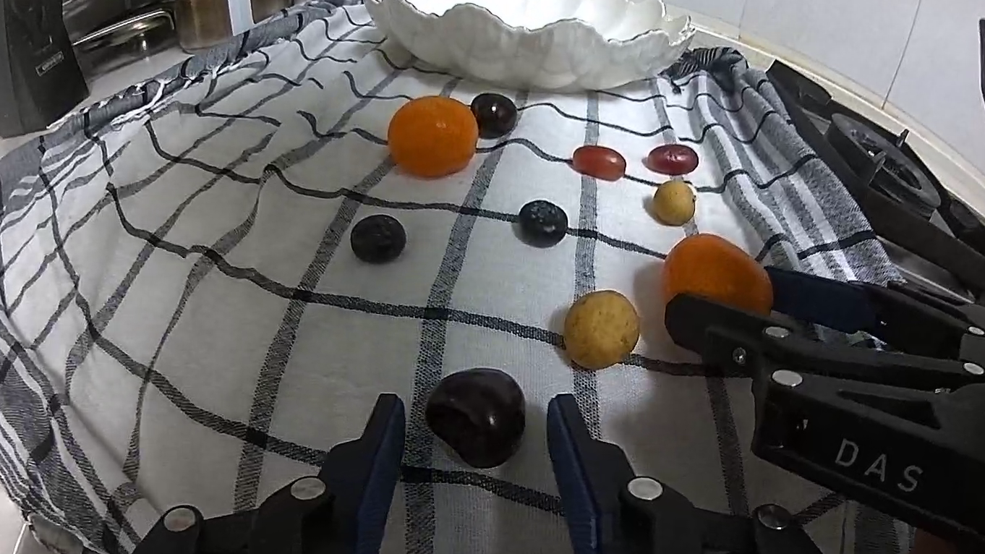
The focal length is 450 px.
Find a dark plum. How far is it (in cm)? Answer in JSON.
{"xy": [476, 426], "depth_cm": 11.4}
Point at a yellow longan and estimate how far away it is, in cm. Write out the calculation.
Location: (601, 338)
Edge pixels: (601, 290), (601, 369)
Span in the image = 369 - 290 = 79 px
Real span ≈ 2.6 cm
Distance = focal length * real span / span in the image = 450 * 2.6 / 79 = 14.8 cm
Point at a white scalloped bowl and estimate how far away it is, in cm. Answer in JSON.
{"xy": [523, 32], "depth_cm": 23.3}
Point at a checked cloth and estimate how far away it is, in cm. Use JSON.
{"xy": [190, 307], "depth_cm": 15.1}
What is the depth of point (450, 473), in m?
0.123
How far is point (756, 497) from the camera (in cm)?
11.7
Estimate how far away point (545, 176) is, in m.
0.227
